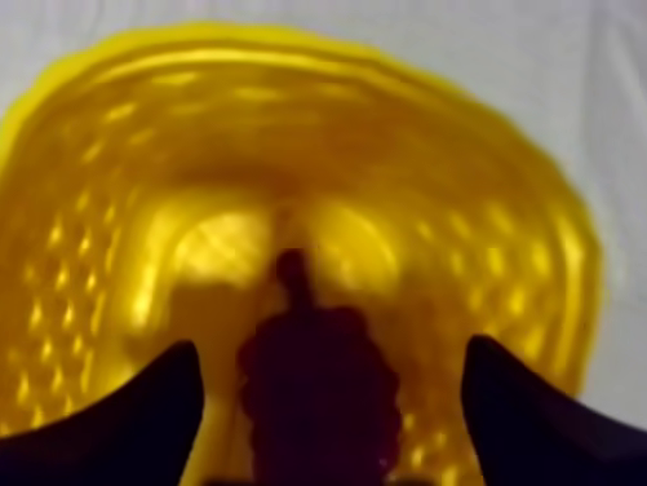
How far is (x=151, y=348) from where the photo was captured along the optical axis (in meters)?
0.206

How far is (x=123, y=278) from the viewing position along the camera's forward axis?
0.196m

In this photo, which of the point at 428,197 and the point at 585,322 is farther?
the point at 428,197

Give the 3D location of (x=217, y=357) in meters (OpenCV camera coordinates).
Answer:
(-0.046, 0.049, 0.210)

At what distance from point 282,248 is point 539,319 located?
11.1 cm

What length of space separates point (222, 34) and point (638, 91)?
0.846ft

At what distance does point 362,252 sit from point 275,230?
0.127 feet

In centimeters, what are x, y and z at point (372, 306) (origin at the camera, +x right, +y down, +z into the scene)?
(2.1, 2.8, 21.9)

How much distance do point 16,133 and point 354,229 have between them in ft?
0.476

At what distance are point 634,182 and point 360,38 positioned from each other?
176mm

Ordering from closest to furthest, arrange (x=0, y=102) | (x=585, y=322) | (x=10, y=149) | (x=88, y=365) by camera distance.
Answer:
(x=10, y=149), (x=585, y=322), (x=88, y=365), (x=0, y=102)

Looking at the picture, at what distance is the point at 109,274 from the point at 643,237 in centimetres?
27.9

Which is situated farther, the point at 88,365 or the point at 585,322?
the point at 88,365

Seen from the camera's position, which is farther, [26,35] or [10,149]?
[26,35]

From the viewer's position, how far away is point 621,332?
0.245 metres

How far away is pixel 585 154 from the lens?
24.6 centimetres

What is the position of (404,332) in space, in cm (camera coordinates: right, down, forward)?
(3.6, 4.0, 22.0)

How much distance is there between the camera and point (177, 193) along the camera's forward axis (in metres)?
0.199

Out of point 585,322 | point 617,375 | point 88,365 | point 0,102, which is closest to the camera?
point 585,322

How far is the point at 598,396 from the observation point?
242mm

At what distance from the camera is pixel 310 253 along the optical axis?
218 millimetres

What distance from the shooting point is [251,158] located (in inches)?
7.50

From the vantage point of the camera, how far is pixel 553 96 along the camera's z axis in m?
0.244
